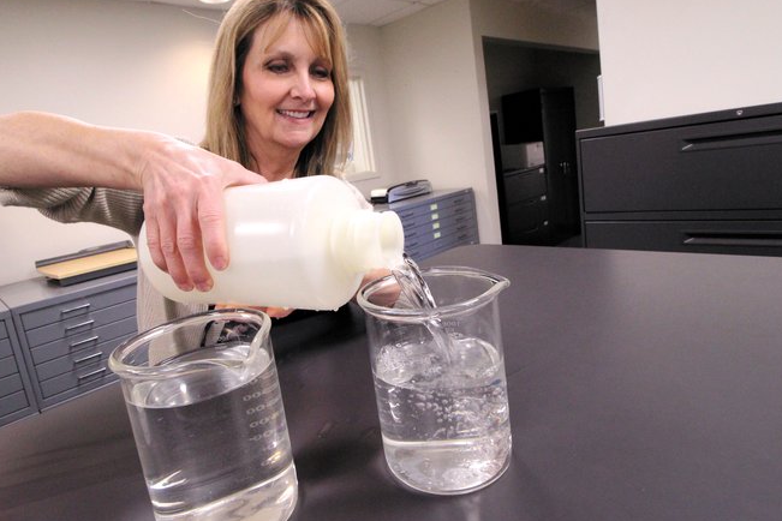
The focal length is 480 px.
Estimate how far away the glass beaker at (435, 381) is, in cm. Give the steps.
Edge pixels: (432, 267), (437, 495)
Actual span ≈ 20.7 cm
Span in the image = √((437 − 432)² + (495 − 267)²) = 228 px
Depth = focal length × actual span / span in the image = 480 × 20.7 / 228 = 43.6 cm
